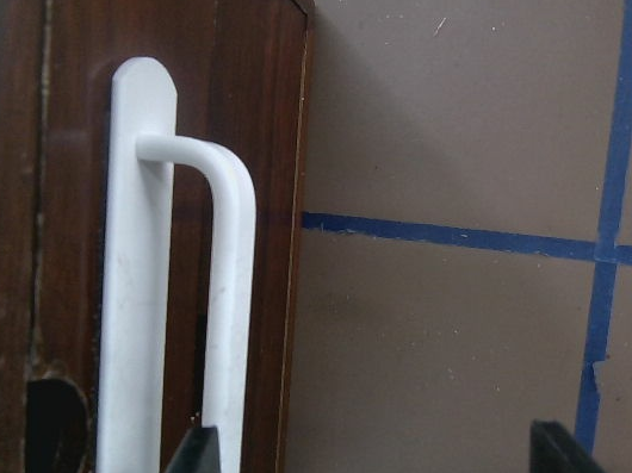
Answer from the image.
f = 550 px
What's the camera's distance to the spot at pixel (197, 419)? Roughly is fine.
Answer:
The camera's distance to the spot at pixel (197, 419) comes out to 202 mm.
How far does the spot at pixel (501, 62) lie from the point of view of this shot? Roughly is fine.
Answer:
The z-distance from the camera to the spot at pixel (501, 62) is 280 mm.
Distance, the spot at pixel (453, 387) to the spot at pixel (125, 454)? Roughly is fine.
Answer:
As the crow flies, the spot at pixel (453, 387) to the spot at pixel (125, 454) is 187 mm.
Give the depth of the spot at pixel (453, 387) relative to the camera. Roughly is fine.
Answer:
The spot at pixel (453, 387) is at a depth of 293 mm.
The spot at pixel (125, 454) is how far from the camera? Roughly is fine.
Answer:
The range from the camera to the spot at pixel (125, 454) is 158 mm.
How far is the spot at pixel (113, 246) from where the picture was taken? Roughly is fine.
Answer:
In camera coordinates, the spot at pixel (113, 246) has a depth of 147 mm.
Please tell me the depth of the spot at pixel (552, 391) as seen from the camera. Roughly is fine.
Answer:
Along the camera's viewing axis, the spot at pixel (552, 391) is 279 mm out.
